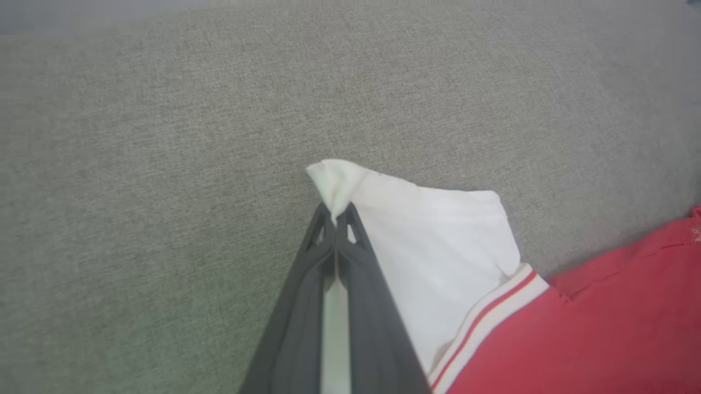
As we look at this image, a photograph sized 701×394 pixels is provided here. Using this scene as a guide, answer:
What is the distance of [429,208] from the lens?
6.48 inches

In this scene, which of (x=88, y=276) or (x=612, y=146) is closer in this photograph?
(x=88, y=276)

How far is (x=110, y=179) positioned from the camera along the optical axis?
0.458 ft

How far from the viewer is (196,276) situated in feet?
0.448

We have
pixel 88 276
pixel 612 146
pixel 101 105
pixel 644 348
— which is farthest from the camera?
pixel 612 146

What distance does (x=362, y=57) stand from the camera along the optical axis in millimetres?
194

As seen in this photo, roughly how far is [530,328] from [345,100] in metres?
0.187

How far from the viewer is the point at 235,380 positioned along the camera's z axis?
0.423 ft

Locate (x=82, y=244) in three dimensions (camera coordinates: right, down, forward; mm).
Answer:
(-133, 29, 129)

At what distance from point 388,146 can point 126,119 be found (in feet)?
0.509

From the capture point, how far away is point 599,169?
21.6cm

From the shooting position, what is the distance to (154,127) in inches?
5.97

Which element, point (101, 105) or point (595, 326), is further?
point (595, 326)

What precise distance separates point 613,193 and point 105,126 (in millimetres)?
361

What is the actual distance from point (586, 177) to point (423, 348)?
0.188 metres

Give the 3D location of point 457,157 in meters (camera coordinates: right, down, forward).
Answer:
(0.074, -0.020, 0.186)

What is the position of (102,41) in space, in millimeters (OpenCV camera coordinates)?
(-154, -91, 161)

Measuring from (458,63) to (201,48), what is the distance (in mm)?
185

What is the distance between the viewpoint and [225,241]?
14.4cm

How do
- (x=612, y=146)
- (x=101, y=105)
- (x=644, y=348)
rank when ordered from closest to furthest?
(x=101, y=105) < (x=644, y=348) < (x=612, y=146)

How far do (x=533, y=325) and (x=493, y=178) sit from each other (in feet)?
0.319

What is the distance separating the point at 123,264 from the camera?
0.131m
